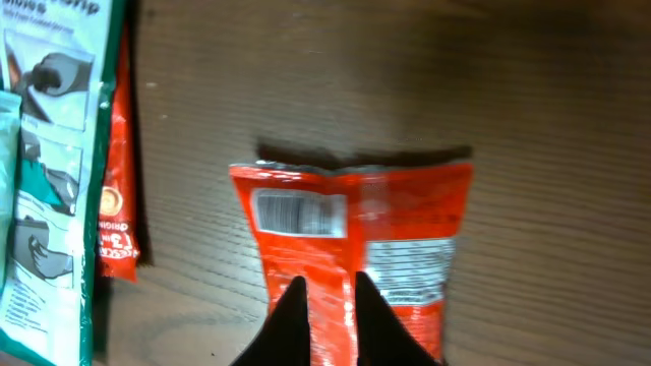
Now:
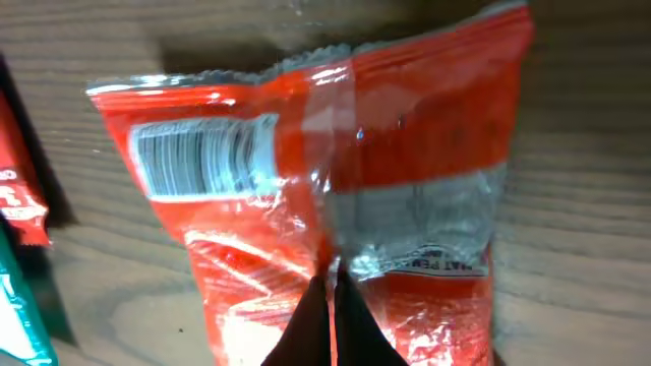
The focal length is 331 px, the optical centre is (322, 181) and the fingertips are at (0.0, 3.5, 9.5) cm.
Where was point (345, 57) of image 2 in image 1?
[383, 172]
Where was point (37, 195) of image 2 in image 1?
[135, 242]
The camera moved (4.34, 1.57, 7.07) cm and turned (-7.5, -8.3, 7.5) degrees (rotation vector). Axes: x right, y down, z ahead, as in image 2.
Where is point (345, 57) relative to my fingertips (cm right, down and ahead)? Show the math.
Same point in image 1: (383, 172)
Lens distortion: small
Without the rotation = (383, 172) rotated by (7.5, 8.3, -7.5) degrees = (431, 115)
Disparity in x = 431 - 345 = 86 px
Pixels from centre = 431 - 322 = 109 px
Depth = (focal length * move right - pixels from centre * move ahead) / disparity = (331 * 4.34 - 109 * 7.07) / 86 = (1436.54 - 770.63) / 86 = 665.91 / 86 = 7.7 cm
Right of the camera = (x - centre x) * depth / focal length = (345 - 322) * 7.7 / 331 = 0.5 cm
Down from the camera = (y - centre y) * depth / focal length = (57 - 181) * 7.7 / 331 = -2.9 cm
Offset = (right, down, depth) - fingertips = (0.5, -2.9, 7.7) - (0.0, 3.5, 9.5) = (0.5, -6.4, -1.8) cm
If I closed now, would that point be between the fingertips? no
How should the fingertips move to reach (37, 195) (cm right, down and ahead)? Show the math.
Same point in image 1: (135, 242)
Lens distortion: small
Without the rotation = (135, 242) rotated by (7.5, 8.3, -7.5) degrees = (202, 214)
Disparity in x = 202 - 37 = 165 px
Pixels from centre = 202 - 322 = -120 px
Depth = (focal length * move right - pixels from centre * move ahead) / disparity = (331 * 4.34 - (-120) * 7.07) / 165 = (1436.54 - (-848.4)) / 165 = 2284.94 / 165 = 13.8 cm
Right of the camera = (x - centre x) * depth / focal length = (37 - 322) * 13.8 / 331 = -11.9 cm
Down from the camera = (y - centre y) * depth / focal length = (195 - 181) * 13.8 / 331 = 0.6 cm
Offset = (right, down, depth) - fingertips = (-11.9, 0.6, 13.8) - (0.0, 3.5, 9.5) = (-11.9, -2.9, 4.3) cm
If I closed now, would that point be between the fingertips? no
